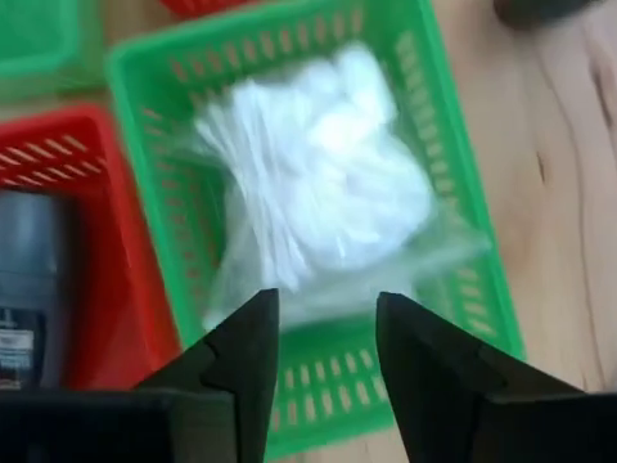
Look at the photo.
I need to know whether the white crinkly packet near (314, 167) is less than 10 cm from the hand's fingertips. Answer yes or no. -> yes
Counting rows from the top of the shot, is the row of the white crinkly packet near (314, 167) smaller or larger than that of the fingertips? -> The row number is smaller for the white crinkly packet near (314, 167).
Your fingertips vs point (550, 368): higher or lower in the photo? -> The fingertips are higher in the photo.
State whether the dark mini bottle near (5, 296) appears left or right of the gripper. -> Looks like left.
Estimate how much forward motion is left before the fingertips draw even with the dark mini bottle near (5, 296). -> The dark mini bottle near (5, 296) is 4.4 cm ahead.
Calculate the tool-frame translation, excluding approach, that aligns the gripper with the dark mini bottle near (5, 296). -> Aligning the claw with the dark mini bottle near (5, 296) in the tool frame takes 11.9 cm left and 2.2 cm down.
